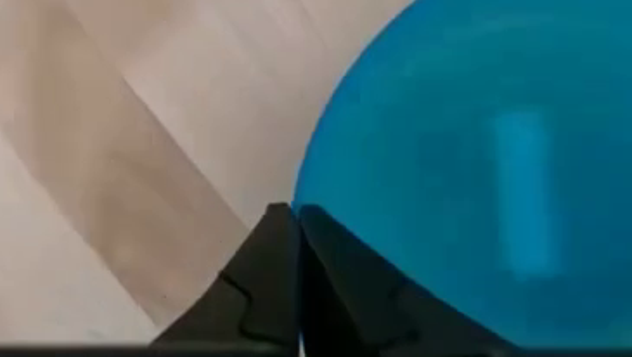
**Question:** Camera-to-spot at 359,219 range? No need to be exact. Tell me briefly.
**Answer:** 15 cm from the camera.

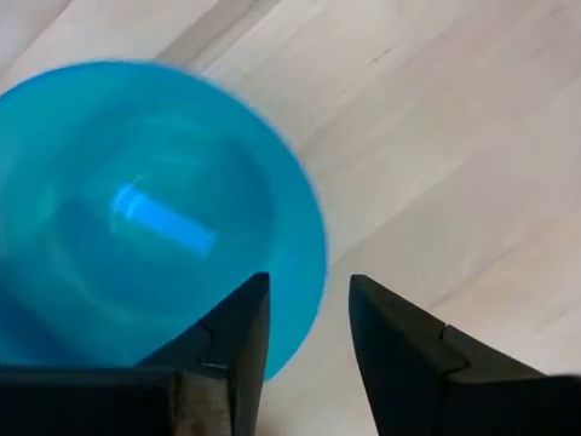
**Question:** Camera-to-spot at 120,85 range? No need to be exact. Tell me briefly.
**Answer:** 14 cm from the camera.

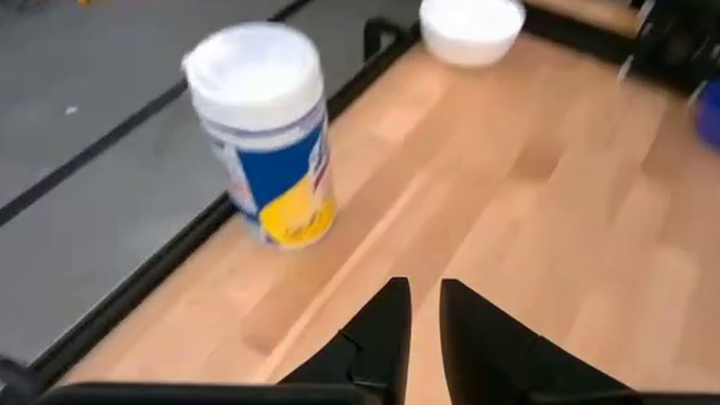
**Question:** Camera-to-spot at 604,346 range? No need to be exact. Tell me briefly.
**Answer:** 42 cm from the camera.

